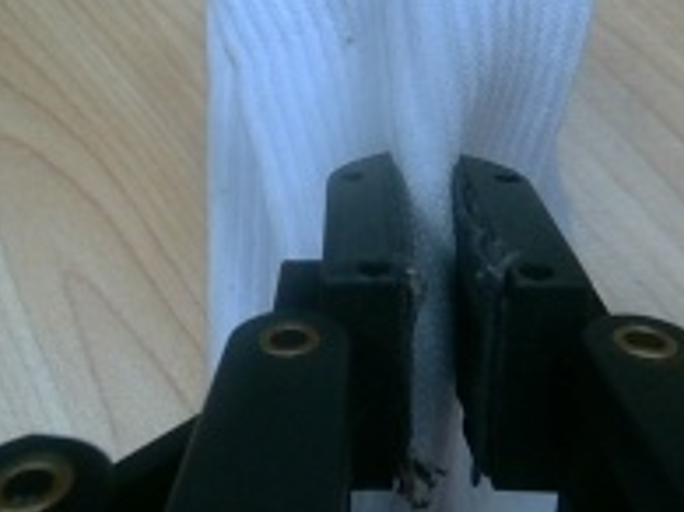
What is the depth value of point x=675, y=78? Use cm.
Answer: Depth: 16.3cm.
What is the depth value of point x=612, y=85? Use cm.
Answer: Depth: 16.3cm.
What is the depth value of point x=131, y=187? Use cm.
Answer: Depth: 16.0cm.
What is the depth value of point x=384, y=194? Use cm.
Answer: Depth: 9.5cm.
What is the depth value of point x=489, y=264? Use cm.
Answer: Depth: 8.1cm.
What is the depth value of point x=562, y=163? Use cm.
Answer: Depth: 15.7cm.
